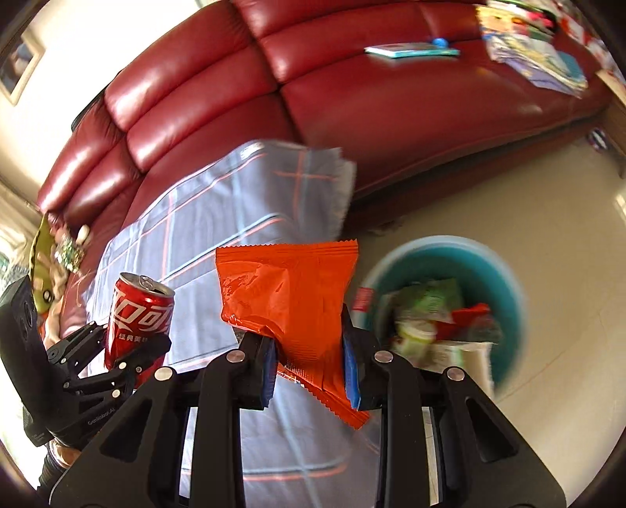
- Distance from the orange snack wrapper @ (290, 305) to the teal trash bin @ (505, 281)? Use a full sentence.
- The 3D distance between the teal trash bin @ (505, 281) and the orange snack wrapper @ (290, 305) comes to 29.7 cm.
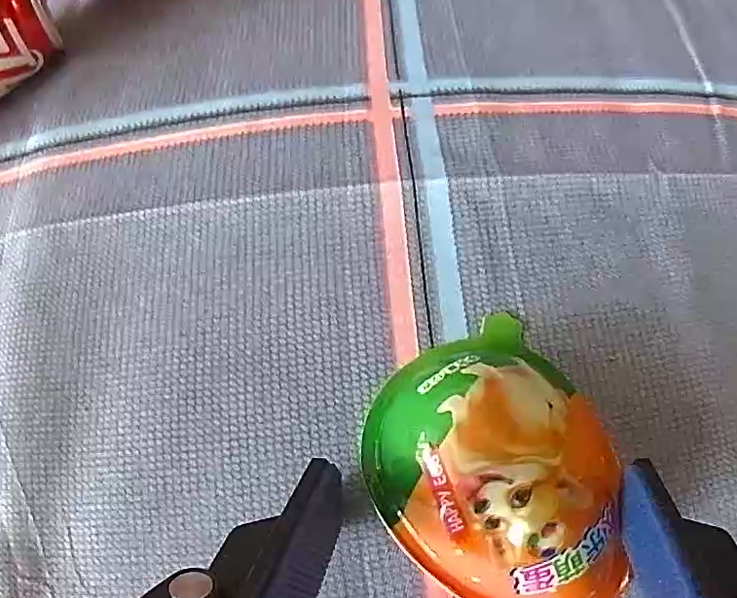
- Distance from the grey checked cloth @ (152, 298) to the spot at pixel (84, 64)? Use a full sentence.
- The 3D distance between the spot at pixel (84, 64) and the grey checked cloth @ (152, 298) comes to 10.3 cm.
